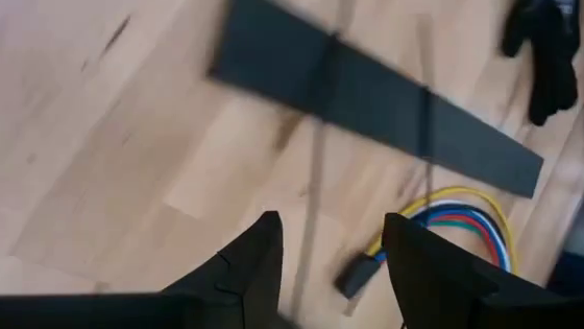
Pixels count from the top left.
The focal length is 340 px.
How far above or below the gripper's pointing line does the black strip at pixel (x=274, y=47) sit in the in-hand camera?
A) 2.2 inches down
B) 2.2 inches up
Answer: B)
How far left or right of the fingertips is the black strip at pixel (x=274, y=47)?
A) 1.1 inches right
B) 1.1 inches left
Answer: B)
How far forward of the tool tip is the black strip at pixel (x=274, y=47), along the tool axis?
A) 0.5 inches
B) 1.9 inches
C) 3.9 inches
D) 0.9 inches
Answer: C)
